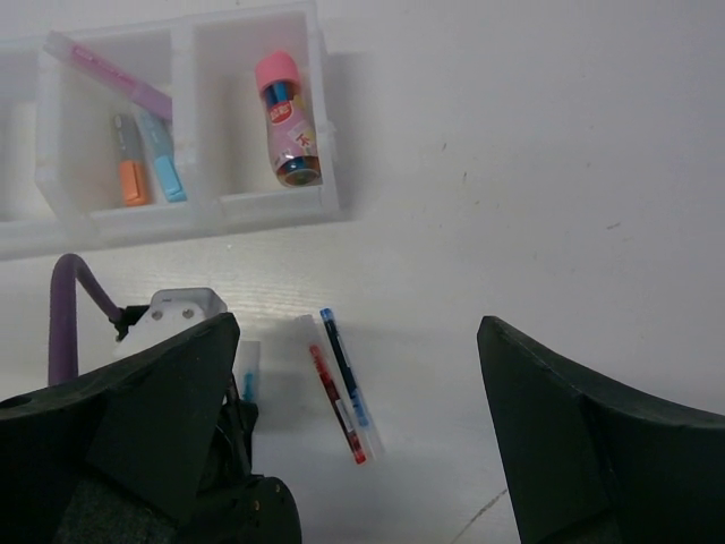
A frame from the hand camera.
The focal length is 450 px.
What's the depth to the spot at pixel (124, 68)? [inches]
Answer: 16.9 in
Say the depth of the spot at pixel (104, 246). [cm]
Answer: 43.6 cm
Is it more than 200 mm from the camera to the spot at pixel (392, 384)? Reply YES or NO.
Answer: YES
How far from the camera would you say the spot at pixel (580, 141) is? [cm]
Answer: 43.6 cm
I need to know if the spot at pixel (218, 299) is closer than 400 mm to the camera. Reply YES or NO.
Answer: YES
